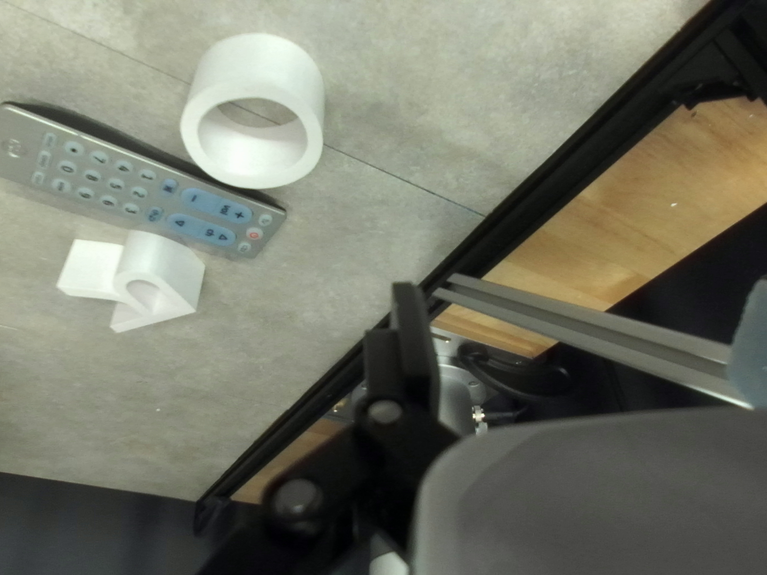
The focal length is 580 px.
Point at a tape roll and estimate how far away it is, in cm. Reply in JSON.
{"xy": [254, 79], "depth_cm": 24.7}
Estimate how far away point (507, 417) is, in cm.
54.4
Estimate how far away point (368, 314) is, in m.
0.452
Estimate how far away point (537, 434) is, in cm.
8.4
